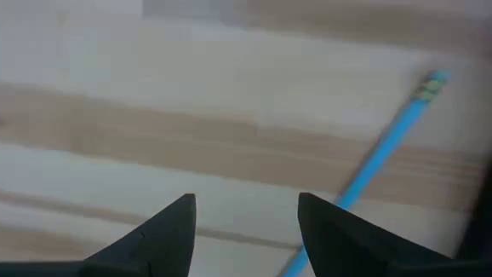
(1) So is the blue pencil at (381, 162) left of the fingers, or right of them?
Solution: The answer is right.
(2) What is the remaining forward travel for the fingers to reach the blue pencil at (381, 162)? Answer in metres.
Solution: The blue pencil at (381, 162): 0.06 metres.
